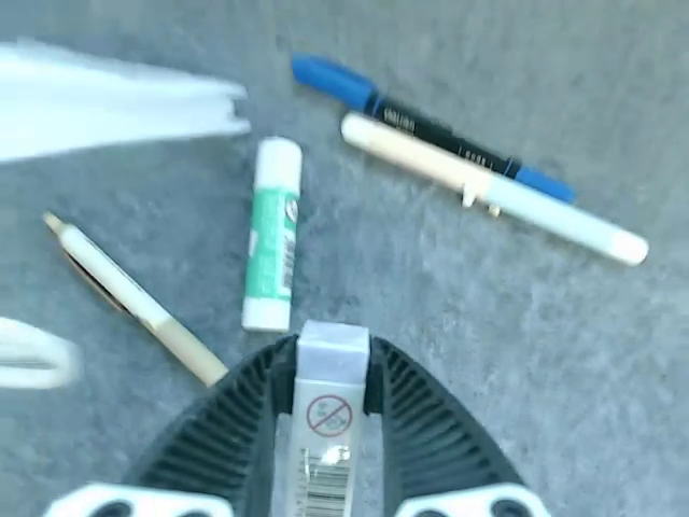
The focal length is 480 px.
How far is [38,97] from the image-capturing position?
9.44 inches

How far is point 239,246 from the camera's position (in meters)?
0.221

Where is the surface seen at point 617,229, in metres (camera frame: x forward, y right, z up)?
(0.207, 0.110, 0.012)

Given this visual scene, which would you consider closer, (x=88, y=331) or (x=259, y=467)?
(x=259, y=467)

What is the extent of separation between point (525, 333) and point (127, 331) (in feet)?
0.570

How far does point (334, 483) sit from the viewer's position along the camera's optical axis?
4.77 inches

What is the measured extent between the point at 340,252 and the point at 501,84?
0.110 m

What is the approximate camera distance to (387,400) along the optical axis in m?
0.104

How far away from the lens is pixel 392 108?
0.221 m

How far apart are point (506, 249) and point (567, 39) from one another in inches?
4.22

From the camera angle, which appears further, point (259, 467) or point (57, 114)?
point (57, 114)

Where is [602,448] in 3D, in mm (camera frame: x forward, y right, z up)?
(196, 98, -76)

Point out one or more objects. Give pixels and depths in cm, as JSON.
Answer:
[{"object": "blue pen", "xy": [431, 129], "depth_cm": 21.8}, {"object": "beige pen", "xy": [134, 303], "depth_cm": 21.0}, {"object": "white pen", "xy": [495, 189], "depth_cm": 21.2}, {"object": "small white labelled pack", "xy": [327, 409], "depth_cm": 11.7}, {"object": "green glue stick", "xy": [269, 231], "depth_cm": 20.3}]

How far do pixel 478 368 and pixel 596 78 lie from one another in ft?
0.478

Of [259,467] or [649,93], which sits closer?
[259,467]

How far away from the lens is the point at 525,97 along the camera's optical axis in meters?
0.227

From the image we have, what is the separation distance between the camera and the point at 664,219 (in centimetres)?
21.3

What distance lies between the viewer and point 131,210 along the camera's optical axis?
0.746ft
